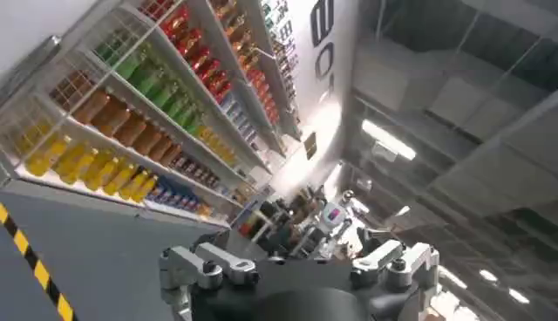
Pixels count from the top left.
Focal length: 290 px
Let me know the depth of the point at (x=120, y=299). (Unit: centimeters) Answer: The point at (x=120, y=299) appears at a camera distance of 116 cm.
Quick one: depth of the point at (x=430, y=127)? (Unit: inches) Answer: The range from the camera to the point at (x=430, y=127) is 161 in.
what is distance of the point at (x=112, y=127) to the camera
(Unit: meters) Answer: The camera is separated from the point at (x=112, y=127) by 1.49 m.
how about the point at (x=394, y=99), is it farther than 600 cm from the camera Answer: No
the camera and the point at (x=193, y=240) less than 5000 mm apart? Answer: Yes
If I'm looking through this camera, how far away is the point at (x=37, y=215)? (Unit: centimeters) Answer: The z-distance from the camera to the point at (x=37, y=215) is 122 cm.
